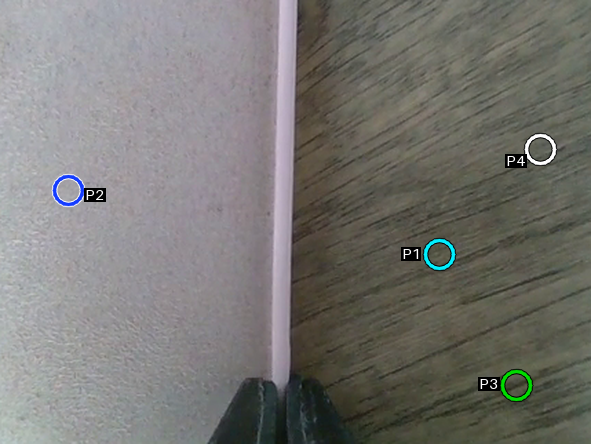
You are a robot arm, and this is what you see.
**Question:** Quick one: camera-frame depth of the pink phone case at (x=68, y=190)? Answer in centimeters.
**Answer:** 10.6 cm.

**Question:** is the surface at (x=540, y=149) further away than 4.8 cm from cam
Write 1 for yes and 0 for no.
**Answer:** 1

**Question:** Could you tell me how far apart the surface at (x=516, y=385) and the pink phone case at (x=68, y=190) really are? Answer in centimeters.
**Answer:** 8.9 cm.

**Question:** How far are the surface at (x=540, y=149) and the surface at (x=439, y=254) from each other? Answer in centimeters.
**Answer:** 2.3 cm.

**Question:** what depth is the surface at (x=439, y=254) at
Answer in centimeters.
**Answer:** 9.1 cm.

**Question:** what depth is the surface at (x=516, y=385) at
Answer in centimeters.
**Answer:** 8.8 cm.

